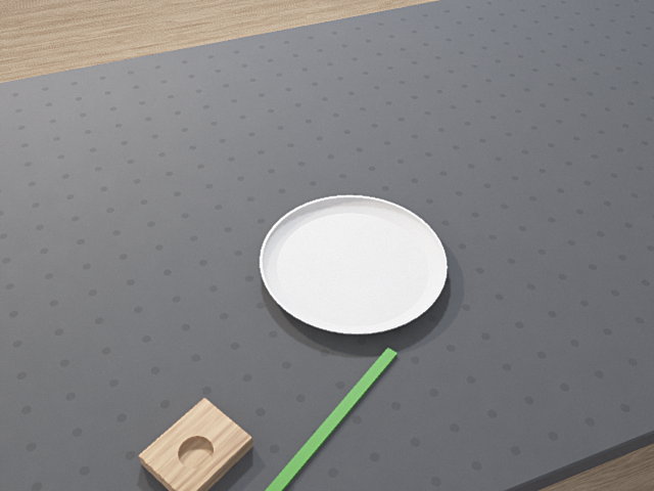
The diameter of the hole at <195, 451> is 3.1 centimetres.
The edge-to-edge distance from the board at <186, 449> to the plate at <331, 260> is 12.6 centimetres.
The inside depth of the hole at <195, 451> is 0.7 centimetres.
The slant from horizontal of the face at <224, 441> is 0 degrees.
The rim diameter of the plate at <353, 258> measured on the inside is 20.0 centimetres.
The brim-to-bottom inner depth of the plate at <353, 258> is 1.2 centimetres.
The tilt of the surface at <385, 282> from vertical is 90 degrees.
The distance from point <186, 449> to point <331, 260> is 26.9 centimetres.
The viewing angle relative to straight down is 44 degrees.
